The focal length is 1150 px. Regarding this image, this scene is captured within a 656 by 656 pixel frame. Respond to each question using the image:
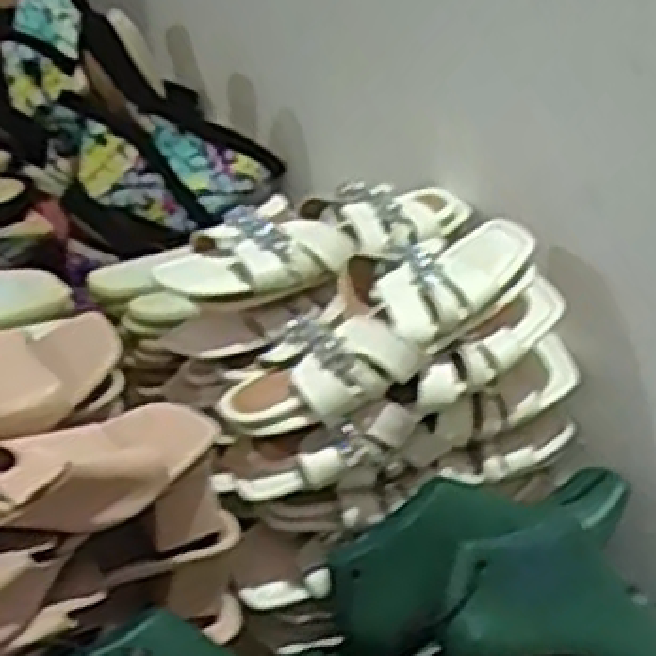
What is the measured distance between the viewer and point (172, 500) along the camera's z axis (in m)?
0.692

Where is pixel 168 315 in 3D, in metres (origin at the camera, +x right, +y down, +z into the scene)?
(-0.129, -0.010, 0.939)

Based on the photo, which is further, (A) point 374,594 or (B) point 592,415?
(B) point 592,415

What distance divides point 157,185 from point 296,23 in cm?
22.1

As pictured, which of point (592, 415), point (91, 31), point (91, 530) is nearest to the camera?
point (91, 530)

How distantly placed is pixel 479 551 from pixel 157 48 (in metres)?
0.842

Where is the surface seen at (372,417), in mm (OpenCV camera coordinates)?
(29, 59, 759)

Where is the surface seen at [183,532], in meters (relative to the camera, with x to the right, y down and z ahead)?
(-0.089, 0.126, 0.712)

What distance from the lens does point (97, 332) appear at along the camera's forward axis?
2.533 ft

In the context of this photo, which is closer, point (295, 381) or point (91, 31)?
point (295, 381)

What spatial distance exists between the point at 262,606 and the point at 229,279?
230 mm

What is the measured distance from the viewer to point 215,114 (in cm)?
124.1

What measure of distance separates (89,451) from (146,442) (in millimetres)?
32

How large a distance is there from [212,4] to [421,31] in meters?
0.244

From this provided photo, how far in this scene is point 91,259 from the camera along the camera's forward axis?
1.094 m

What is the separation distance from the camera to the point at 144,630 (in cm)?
69.1

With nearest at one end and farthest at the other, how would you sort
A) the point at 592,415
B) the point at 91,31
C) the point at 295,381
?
the point at 295,381
the point at 592,415
the point at 91,31

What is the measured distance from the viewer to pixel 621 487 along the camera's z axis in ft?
2.657

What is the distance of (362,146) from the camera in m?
1.107

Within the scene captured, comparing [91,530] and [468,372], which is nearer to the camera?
[91,530]

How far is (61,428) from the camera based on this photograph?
2.343 ft

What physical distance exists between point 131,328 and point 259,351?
0.580 feet

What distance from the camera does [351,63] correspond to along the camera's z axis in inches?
44.72
